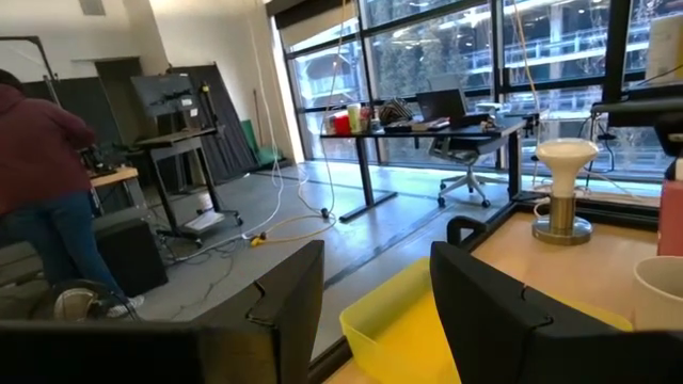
Relative to the end effector, the cup at pixel (657, 271) falls on the right.
In the end effector frame, the vertical misalignment between the approach axis and the cup at pixel (657, 271) is 141 mm down.
The forward distance from the fingertips along the gripper's pointing direction to the cup at pixel (657, 271) is 214 mm.
